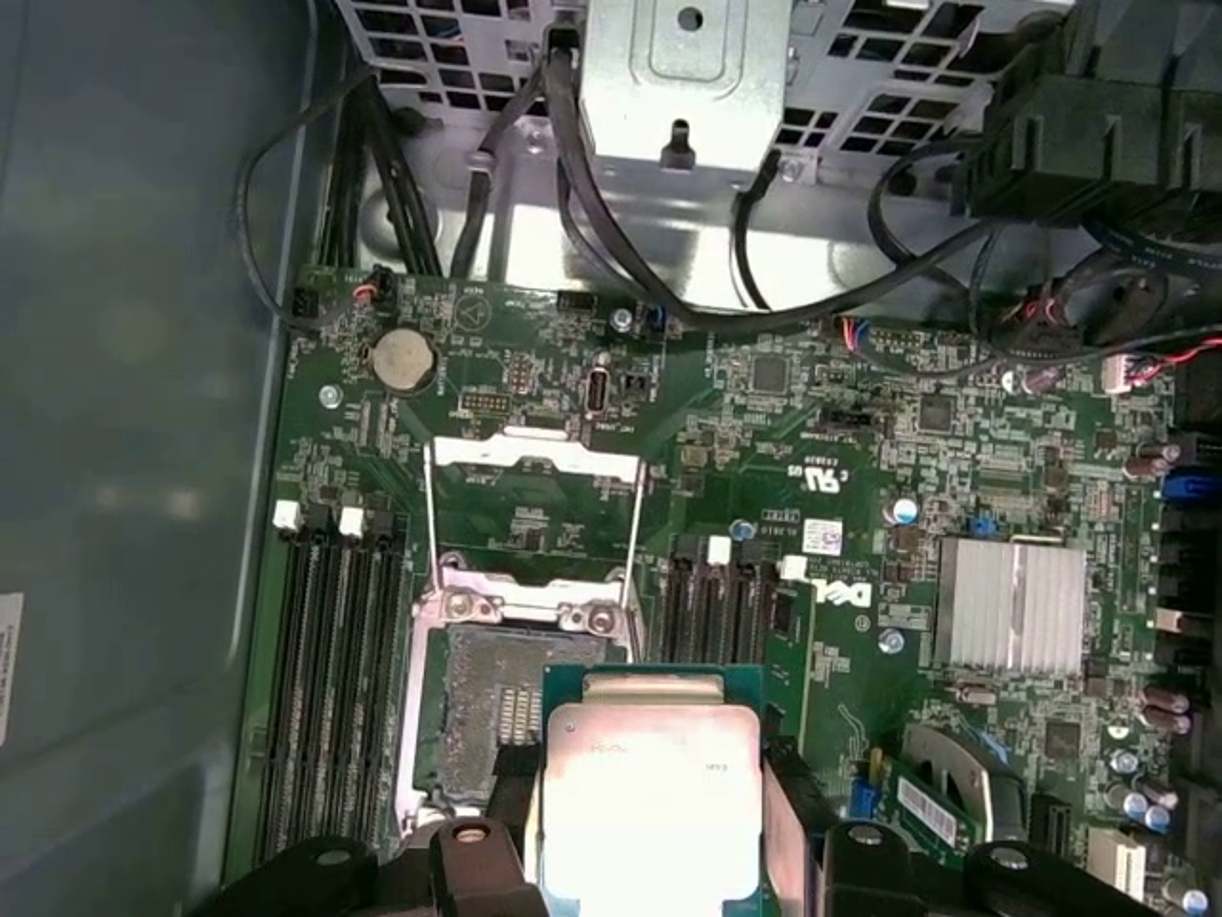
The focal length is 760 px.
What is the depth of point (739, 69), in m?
0.179
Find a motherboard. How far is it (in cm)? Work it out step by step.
Location: (527, 478)
Edges: (260, 570), (1152, 652)
Span in pixels = √((1152 - 260)² + (652 - 570)²) = 896 px
Physical span ≈ 30.0 cm
Depth = focal length · physical span / span in pixels = 760 · 30.0 / 896 = 25.4 cm
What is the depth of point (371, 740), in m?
0.244
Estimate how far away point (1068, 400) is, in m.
0.260
